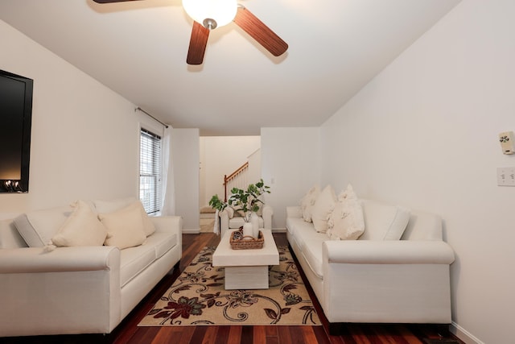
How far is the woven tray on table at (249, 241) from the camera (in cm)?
237.1
